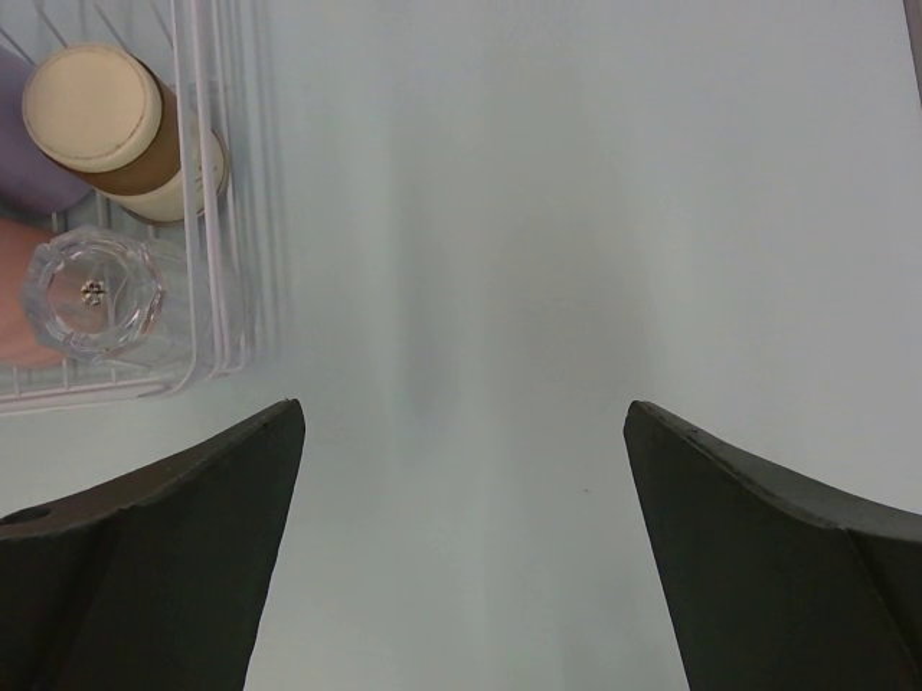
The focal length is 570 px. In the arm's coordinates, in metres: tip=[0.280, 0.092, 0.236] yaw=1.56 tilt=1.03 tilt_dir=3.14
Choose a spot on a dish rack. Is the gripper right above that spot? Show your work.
Dish rack: at (151, 25)
Spot straight below the gripper: (473, 421)
Error right in the image ≈ -0.221 m
Error up in the image ≈ 0.276 m
Image right, in the arm's axes = (cos(yaw), sin(yaw)) = (cos(1.56), sin(1.56)) = (0.011, 1.000)
Image up, in the arm's axes = (-sin(yaw), cos(yaw)) = (-1.000, 0.011)
Move = error right · image right + error up · image up = -0.221 · (0.011, 1.000) + 0.276 · (-1.000, 0.011) = (-0.278, -0.218) m
New position = tip + move = (0.280, 0.092) + (-0.278, -0.218) = (0.002, -0.126) m
Distance to move = √((-0.278)² + (-0.218)²) = 0.353 m
Lined up (within 0.02 m)? 0.353 ≥ 0.02, so no
